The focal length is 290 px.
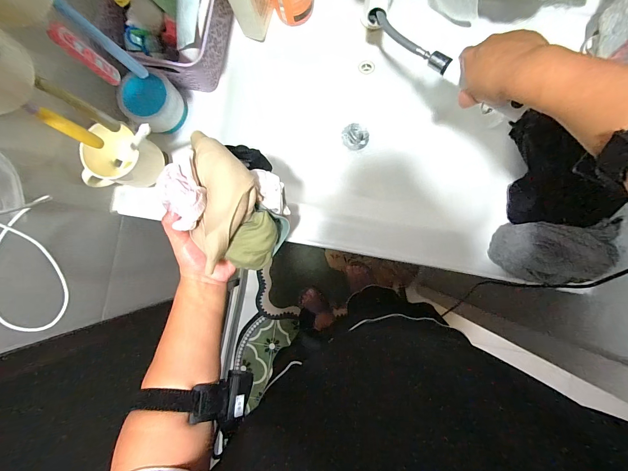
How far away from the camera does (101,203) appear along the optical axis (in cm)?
51.1

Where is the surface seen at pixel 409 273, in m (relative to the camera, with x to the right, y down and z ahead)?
(0.422, 0.166, 1.277)

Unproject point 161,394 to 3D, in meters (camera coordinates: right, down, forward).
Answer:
(-0.156, 0.163, 0.297)

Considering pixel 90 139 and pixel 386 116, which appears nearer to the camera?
pixel 90 139

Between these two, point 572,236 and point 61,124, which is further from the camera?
point 572,236

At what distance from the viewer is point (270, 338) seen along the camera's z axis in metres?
1.34

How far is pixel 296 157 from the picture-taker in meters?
0.65

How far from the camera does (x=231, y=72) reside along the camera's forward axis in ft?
1.81

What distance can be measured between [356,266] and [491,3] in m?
0.96

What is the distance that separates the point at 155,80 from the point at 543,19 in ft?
2.16

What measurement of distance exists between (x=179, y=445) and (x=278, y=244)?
23.7 cm

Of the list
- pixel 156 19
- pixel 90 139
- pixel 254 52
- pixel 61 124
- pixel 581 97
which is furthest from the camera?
pixel 254 52

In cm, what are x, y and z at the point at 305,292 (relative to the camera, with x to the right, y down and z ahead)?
(-4.0, 25.9, 132.4)

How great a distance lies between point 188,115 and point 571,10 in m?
0.69

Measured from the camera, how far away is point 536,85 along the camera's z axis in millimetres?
268

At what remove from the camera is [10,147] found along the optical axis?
35.6cm

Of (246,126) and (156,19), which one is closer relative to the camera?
(156,19)

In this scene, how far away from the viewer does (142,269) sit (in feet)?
2.07

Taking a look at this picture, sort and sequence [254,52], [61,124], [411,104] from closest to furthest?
[61,124] → [254,52] → [411,104]

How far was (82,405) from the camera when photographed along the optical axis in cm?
49.0

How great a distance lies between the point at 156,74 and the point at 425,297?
1202 millimetres

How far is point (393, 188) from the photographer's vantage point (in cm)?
61.4

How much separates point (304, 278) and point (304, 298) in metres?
0.10
